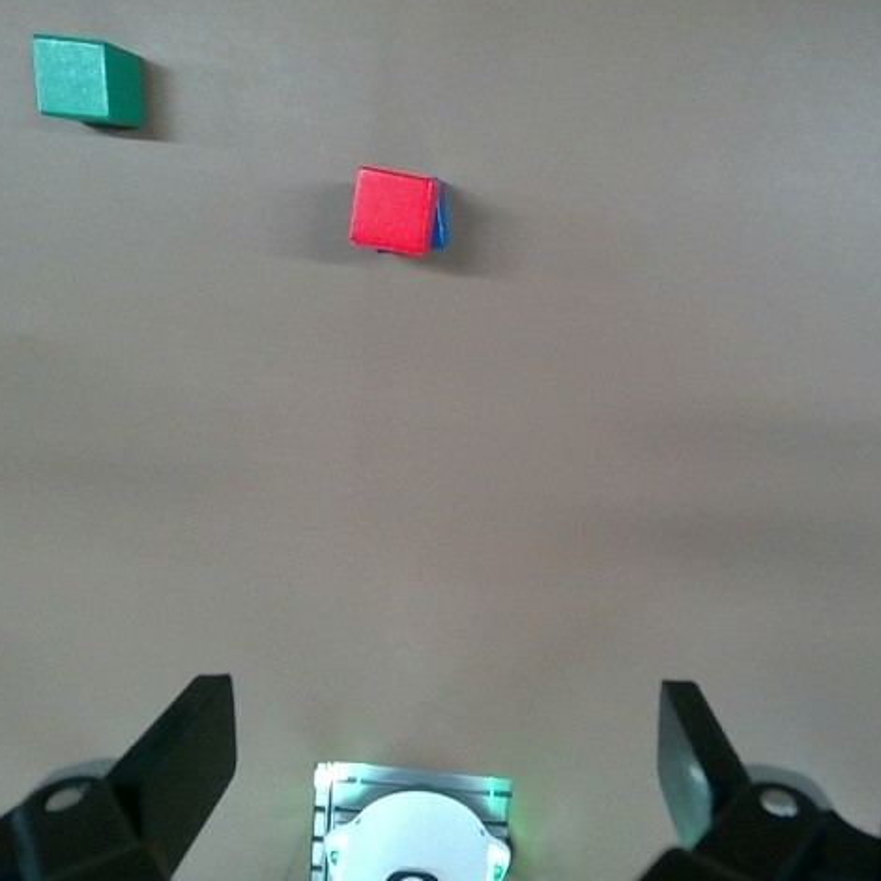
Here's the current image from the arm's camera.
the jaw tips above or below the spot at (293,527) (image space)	below
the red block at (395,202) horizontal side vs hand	left
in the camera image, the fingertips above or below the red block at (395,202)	below
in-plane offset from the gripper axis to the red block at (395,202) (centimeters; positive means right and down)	-5.6, -17.4
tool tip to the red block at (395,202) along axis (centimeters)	32.9
